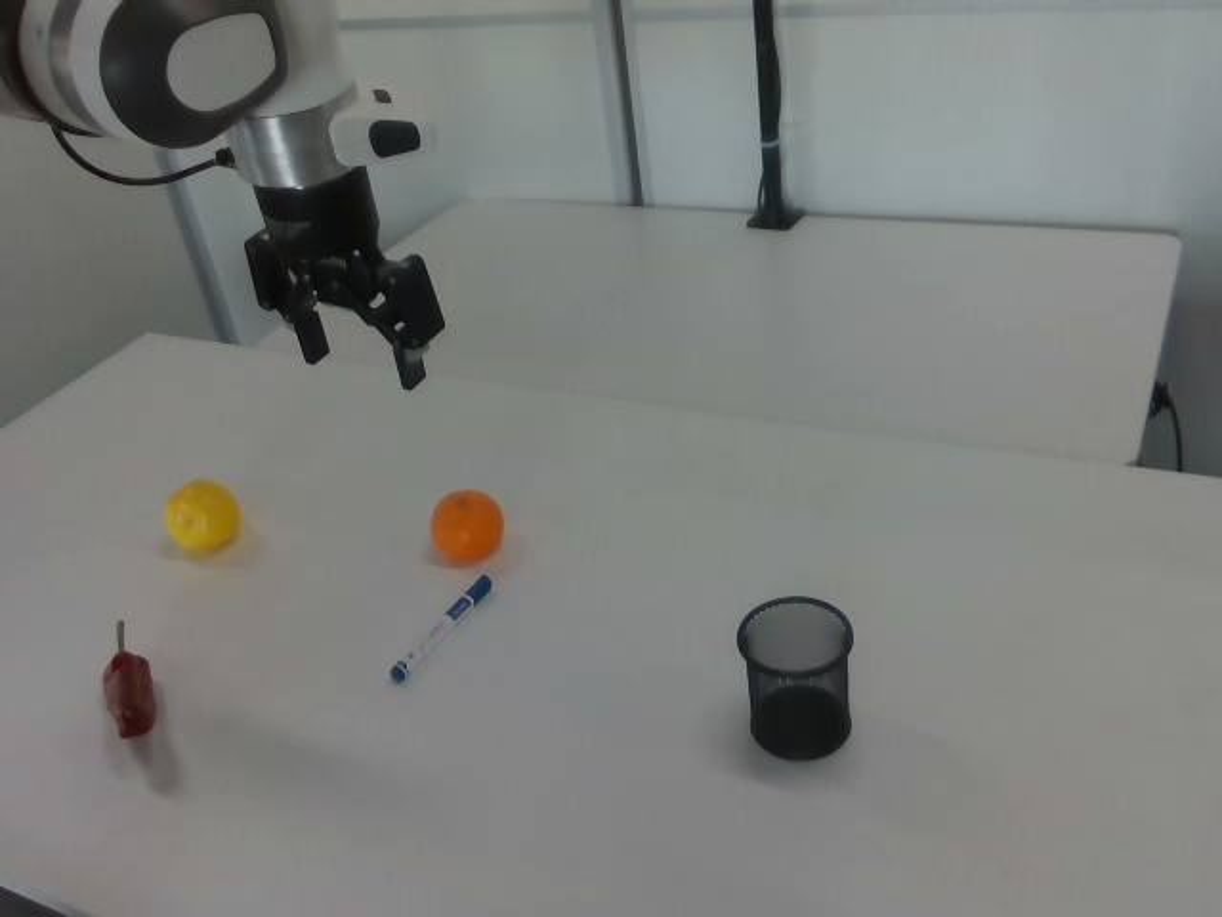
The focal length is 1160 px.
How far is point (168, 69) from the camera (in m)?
0.61
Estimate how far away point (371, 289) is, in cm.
80.5
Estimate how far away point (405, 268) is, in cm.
78.5
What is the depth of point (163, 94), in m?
0.62
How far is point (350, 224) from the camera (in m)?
0.77
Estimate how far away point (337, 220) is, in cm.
76.4
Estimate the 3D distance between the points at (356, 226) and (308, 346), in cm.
13.8
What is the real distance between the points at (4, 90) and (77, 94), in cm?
7.2
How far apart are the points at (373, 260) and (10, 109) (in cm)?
23.4
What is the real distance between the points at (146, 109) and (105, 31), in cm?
4.2
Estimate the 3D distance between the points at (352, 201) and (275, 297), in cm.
13.3
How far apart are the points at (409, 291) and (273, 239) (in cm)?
9.6
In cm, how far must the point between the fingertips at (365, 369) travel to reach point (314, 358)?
4.4
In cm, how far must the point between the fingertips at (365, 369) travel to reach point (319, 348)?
4.4
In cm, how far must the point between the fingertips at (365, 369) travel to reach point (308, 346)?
4.7
